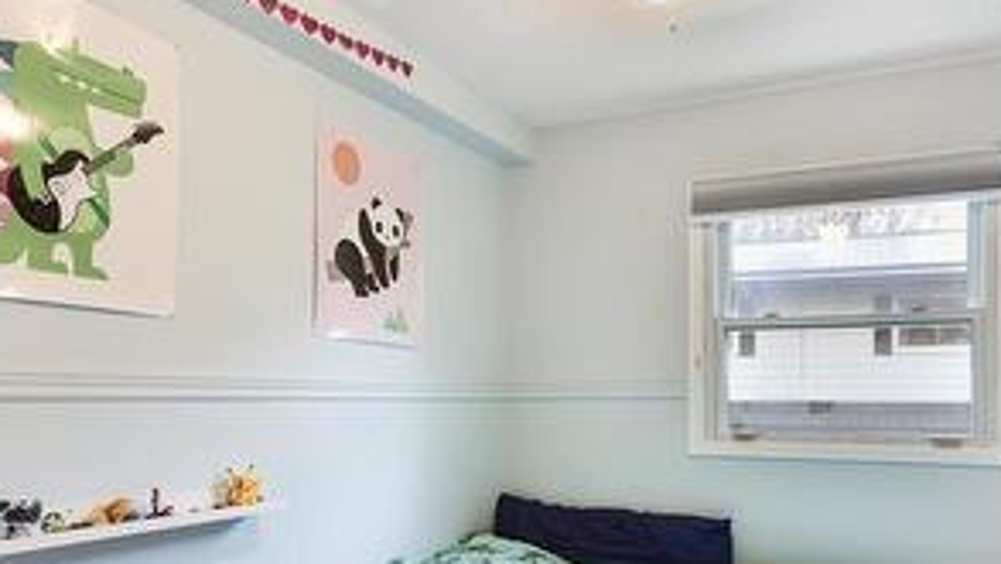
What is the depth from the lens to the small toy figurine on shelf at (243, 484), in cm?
227.5
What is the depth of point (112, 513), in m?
1.928
